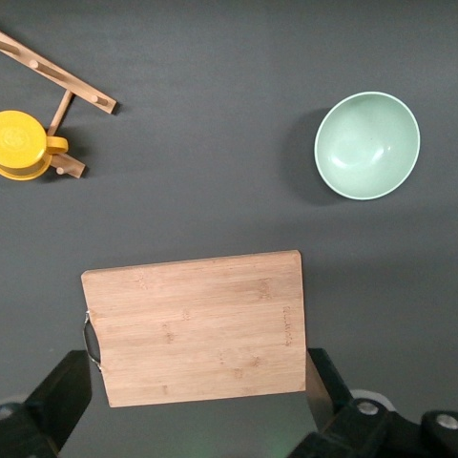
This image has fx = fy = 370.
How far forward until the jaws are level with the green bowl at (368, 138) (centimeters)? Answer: Looks like 35.7 cm.
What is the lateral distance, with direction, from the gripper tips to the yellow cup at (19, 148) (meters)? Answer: Roughly 0.222 m to the left for the yellow cup at (19, 148).
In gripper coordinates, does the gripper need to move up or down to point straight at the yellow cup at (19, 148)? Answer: For pointing at the yellow cup at (19, 148), the required vertical shift in the gripper's own frame is up.
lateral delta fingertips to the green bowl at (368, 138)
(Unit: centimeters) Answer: Around 21.1 cm to the right.
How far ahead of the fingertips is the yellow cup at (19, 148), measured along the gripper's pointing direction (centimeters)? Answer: About 26.7 cm.
